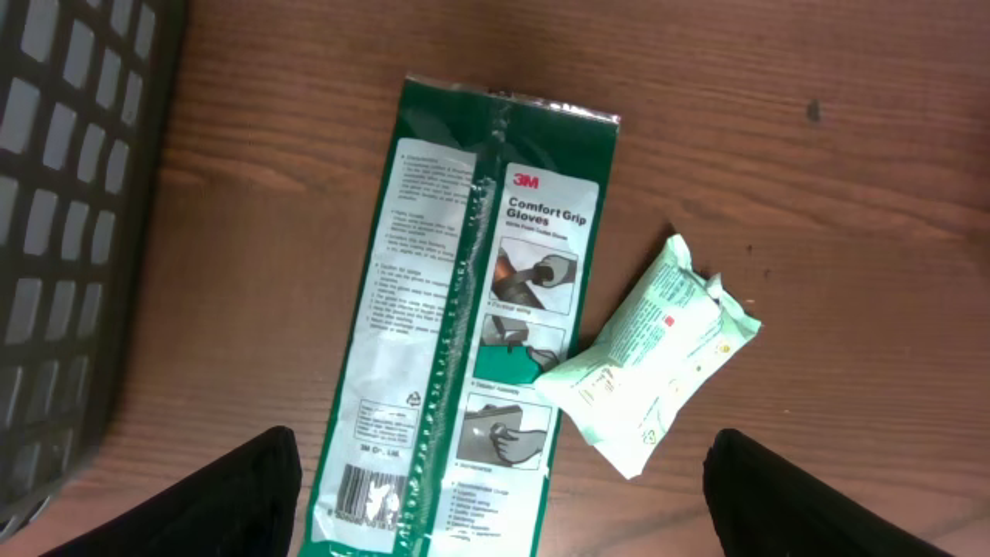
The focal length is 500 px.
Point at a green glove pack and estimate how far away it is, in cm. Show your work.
Location: (430, 486)
Opposite edges: (354, 314), (567, 355)
Apparent size = sqrt((567 - 354)^2 + (355 - 314)^2) = 217 px
Physical size: about 12.6 cm
Distance = focal length * physical size / apparent size = 500 * 12.6 / 217 = 29.0 cm
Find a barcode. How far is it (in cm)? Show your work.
Location: (373, 489)
Opposite edges: (340, 491), (400, 504)
Apparent size = sqrt((400 - 340)^2 + (504 - 491)^2) = 61 px
Physical size: about 3.4 cm
Distance = focal length * physical size / apparent size = 500 * 3.4 / 61 = 27.9 cm
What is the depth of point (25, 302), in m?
0.208
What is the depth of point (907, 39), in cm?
35.2
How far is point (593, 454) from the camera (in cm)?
30.7
